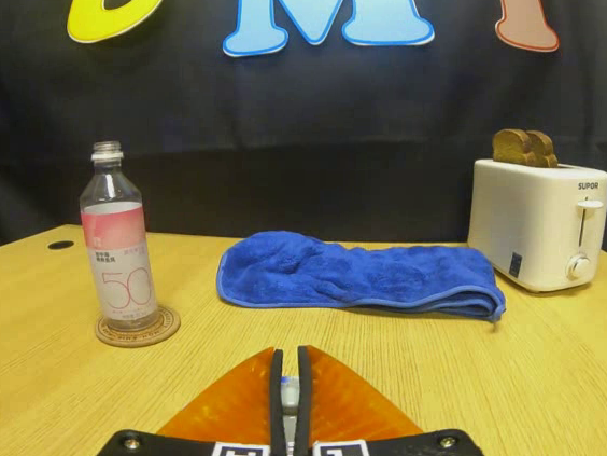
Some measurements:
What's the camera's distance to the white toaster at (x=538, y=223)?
Approximately 12.3 inches.
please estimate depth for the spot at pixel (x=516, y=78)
The depth is 17.4 inches.
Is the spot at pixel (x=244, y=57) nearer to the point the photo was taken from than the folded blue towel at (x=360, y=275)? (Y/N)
N
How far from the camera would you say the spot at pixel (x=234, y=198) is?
Estimated at 22.7 inches.
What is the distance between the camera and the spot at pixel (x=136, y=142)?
That's 22.4 inches.
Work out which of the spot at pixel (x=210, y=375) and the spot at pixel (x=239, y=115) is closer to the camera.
The spot at pixel (x=210, y=375) is in front.
